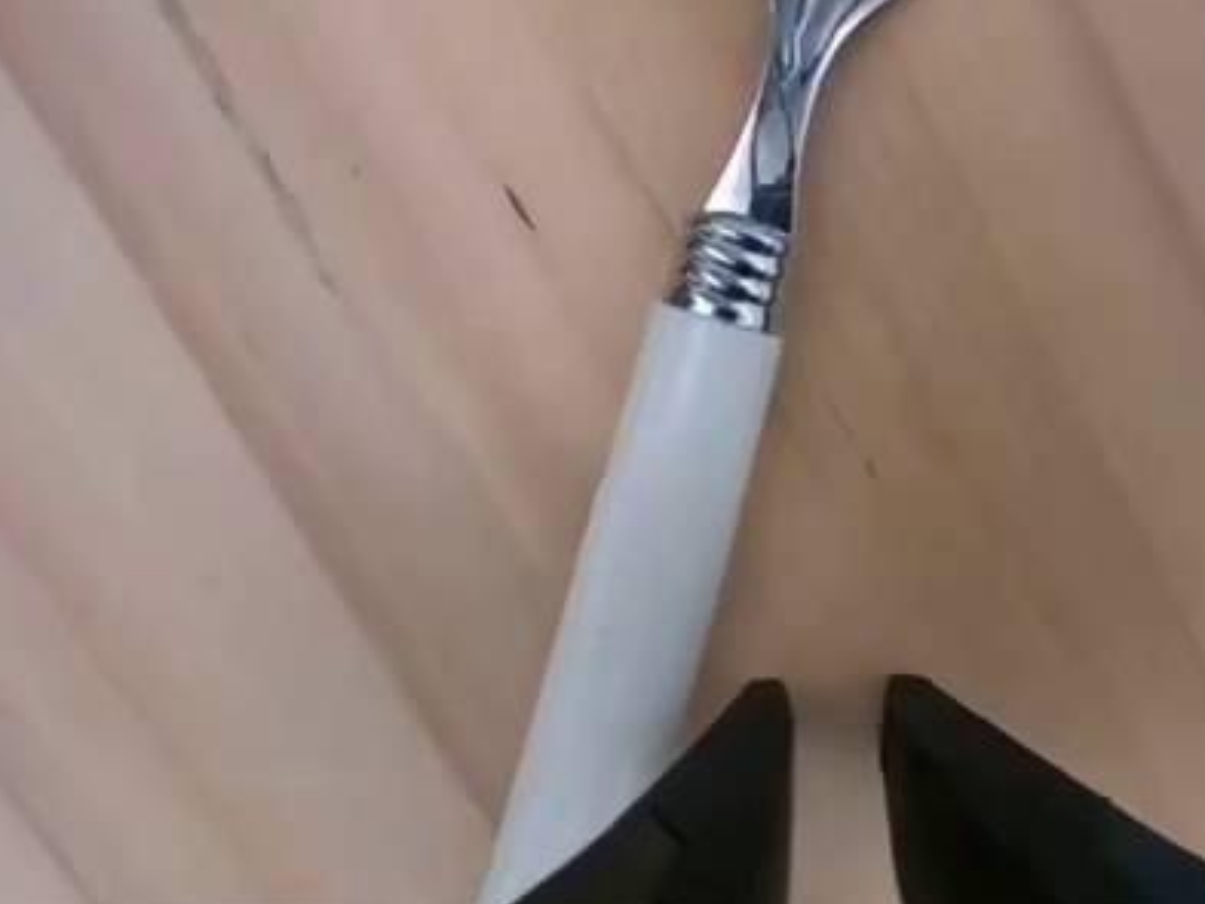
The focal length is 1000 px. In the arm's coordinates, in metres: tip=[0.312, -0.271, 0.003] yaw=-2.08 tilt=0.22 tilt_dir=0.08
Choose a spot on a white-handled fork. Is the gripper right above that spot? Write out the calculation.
White-handled fork: pixel (669, 513)
Going straight down, the gripper lands at: (849, 704)
Error right in the picture ~ -0.019 m
Error up in the picture ~ 0.023 m
Picture right, in the arm's axes = (cos(yaw), sin(yaw)) = (cos(-2.08), sin(-2.08)) = (-0.487, -0.873)
Picture up, in the arm's axes = (-sin(yaw), cos(yaw)) = (0.873, -0.487)
Move = error right * picture right + error up * picture up = -0.019 * (-0.487, -0.873) + 0.023 * (0.873, -0.487) = (0.029, 0.005) m
Target = tip + move = (0.312, -0.271) + (0.029, 0.005) = (0.341, -0.266) m
Distance to move = sqrt(0.029**2 + 0.005**2) = 0.029 m
Lined up (within 0.02 m)? 0.029 >= 0.02, so no
